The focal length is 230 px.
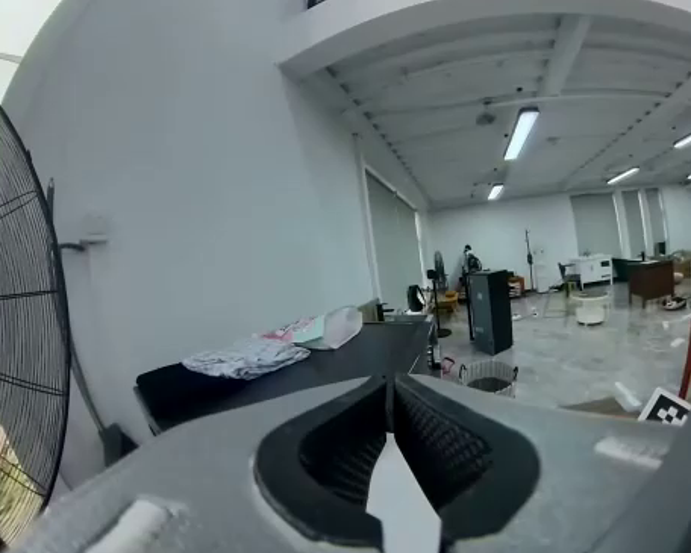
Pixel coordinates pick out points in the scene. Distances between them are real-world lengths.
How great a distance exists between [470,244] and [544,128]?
9.679ft

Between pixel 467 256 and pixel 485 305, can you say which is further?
pixel 467 256

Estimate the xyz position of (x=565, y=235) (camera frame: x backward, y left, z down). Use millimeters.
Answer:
(-3686, -5007, -912)

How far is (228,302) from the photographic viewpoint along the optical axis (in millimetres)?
897

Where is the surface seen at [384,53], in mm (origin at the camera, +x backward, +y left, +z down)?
(-1282, -206, -1694)

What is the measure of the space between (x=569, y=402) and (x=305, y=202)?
254.1 centimetres

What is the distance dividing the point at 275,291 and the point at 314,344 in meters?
0.65

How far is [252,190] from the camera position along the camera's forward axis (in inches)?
40.78

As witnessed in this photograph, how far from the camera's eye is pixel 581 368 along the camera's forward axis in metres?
1.46

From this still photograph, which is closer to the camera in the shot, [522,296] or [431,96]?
[431,96]

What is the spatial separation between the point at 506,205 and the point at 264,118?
5135 mm

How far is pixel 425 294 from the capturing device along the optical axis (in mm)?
4128

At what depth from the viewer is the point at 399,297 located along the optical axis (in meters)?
3.46

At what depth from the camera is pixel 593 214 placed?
3.32 metres

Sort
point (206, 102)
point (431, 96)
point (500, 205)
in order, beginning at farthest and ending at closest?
1. point (500, 205)
2. point (431, 96)
3. point (206, 102)

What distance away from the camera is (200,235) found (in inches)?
31.98

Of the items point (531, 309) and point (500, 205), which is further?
point (500, 205)

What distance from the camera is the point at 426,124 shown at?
2.21 metres

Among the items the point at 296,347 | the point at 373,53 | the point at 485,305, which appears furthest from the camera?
the point at 485,305

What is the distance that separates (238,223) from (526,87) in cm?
270.7

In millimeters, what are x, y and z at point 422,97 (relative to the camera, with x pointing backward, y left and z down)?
(-1761, -669, -1747)

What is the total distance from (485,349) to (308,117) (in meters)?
3.15

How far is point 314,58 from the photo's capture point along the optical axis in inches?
43.88
